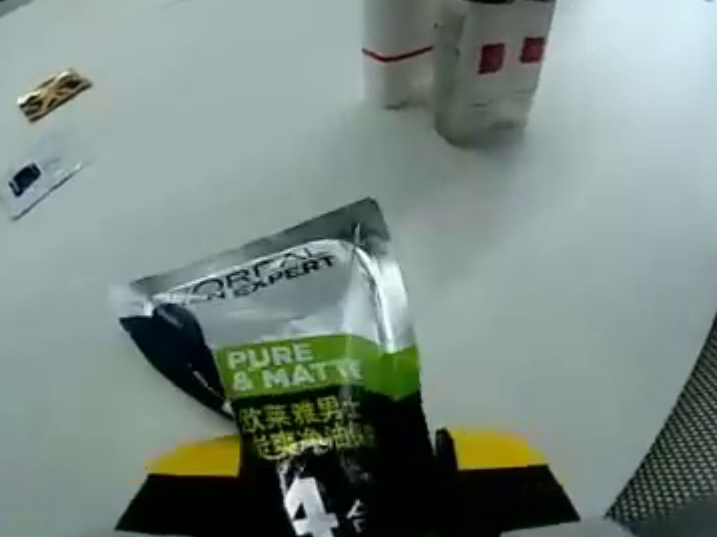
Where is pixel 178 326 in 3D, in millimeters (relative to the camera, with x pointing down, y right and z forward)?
(21, -64, 141)

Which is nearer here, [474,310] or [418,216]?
[474,310]

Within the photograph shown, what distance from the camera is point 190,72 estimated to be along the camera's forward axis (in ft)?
0.90

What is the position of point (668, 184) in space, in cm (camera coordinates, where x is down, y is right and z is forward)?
(-4.8, 19.0, 20.3)

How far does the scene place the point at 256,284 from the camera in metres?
0.15

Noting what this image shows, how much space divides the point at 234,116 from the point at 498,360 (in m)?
0.20

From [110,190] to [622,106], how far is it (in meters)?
0.35

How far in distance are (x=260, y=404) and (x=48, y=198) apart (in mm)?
192

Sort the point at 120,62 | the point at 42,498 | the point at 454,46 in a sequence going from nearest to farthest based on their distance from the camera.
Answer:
the point at 42,498
the point at 454,46
the point at 120,62

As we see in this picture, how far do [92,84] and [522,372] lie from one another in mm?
363

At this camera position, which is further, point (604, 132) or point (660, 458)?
point (604, 132)

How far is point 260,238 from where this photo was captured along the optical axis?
178mm

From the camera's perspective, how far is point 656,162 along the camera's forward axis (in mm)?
216

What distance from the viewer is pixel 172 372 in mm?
134

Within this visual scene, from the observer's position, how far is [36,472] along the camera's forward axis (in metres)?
0.11

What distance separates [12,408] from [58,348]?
3.6cm

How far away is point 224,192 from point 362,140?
78mm

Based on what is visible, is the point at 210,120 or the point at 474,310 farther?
the point at 210,120

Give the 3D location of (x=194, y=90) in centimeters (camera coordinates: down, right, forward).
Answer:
(-12.1, -11.2, 25.6)

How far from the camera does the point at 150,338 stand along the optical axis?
0.14 m

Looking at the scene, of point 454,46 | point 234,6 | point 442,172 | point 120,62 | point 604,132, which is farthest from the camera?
point 234,6

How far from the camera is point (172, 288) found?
0.15 meters

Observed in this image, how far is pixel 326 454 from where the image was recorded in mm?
105
